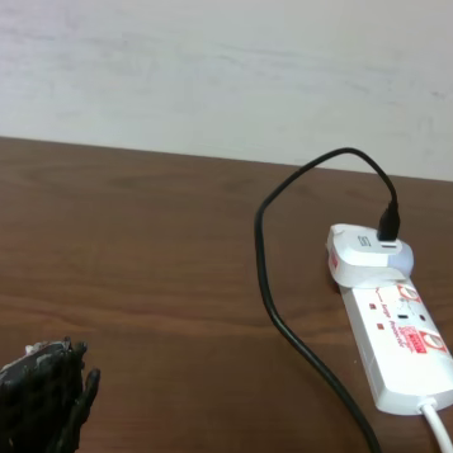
What is the forward (approach-axis) distance from the jaw tips to the white adapter at (409,366)? 143 millimeters.
Does the end effector have to travel left to line up with the white adapter at (409,366)? No.
